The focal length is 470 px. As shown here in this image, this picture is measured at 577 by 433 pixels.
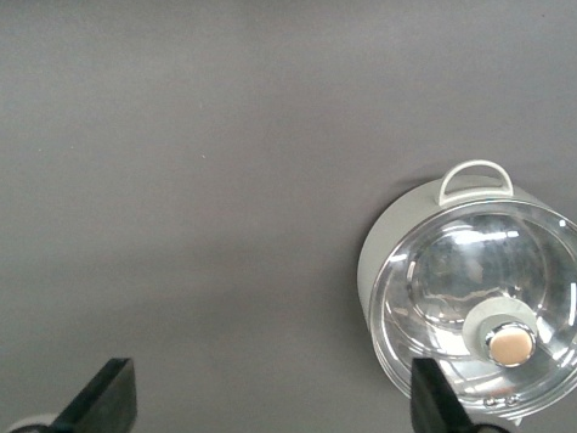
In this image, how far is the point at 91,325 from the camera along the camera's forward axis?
637mm

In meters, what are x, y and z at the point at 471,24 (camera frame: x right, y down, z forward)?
(0.206, -0.215, 0.518)

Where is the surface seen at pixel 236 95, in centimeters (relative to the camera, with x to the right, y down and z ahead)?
(-6.1, -14.2, 55.2)

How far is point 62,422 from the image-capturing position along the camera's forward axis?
0.388ft

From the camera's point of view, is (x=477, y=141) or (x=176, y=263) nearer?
(x=477, y=141)

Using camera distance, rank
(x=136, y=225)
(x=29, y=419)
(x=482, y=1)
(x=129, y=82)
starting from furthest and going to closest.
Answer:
(x=29, y=419) → (x=136, y=225) → (x=129, y=82) → (x=482, y=1)

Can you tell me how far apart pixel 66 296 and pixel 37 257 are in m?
0.063

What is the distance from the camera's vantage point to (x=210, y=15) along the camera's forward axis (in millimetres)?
531

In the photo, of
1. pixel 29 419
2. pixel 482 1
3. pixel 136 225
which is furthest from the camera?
pixel 29 419

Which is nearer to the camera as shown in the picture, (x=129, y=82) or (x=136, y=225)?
(x=129, y=82)

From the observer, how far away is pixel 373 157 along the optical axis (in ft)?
1.841

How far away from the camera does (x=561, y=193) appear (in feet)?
1.832

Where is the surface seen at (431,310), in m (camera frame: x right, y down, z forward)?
(0.174, 0.114, 0.571)

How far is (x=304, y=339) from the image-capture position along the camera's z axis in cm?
62.5

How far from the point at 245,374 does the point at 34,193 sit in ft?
1.186

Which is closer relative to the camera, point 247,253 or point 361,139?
point 361,139

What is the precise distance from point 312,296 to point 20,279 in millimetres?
389

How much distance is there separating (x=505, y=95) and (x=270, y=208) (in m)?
0.307

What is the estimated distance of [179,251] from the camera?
0.604 meters

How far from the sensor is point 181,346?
63.7 centimetres

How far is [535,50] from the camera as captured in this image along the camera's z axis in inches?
20.49

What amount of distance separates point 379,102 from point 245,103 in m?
0.157
